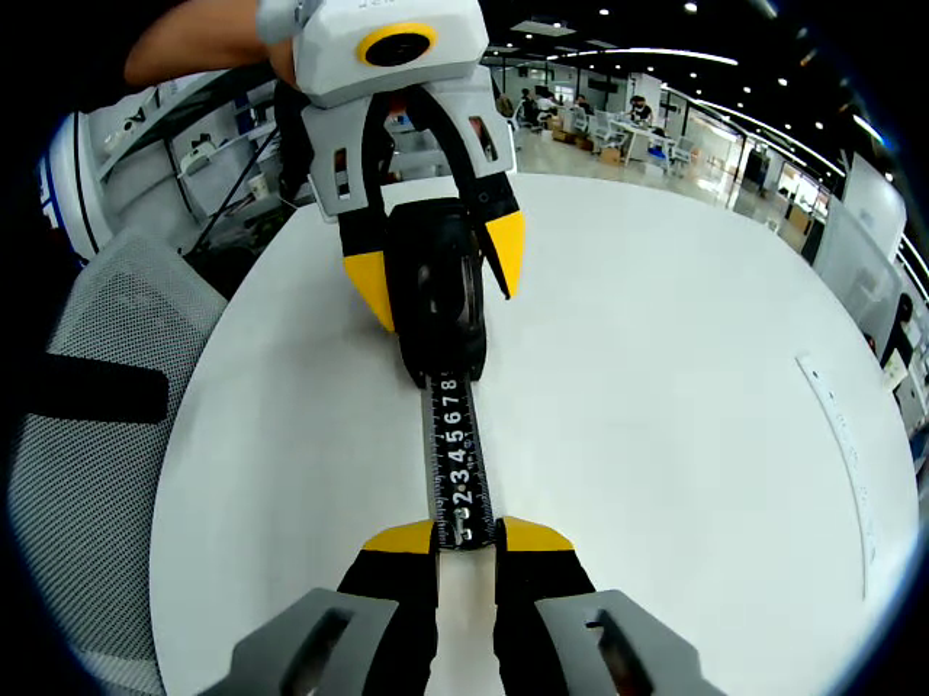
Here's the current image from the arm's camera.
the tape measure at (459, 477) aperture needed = 0.023 m
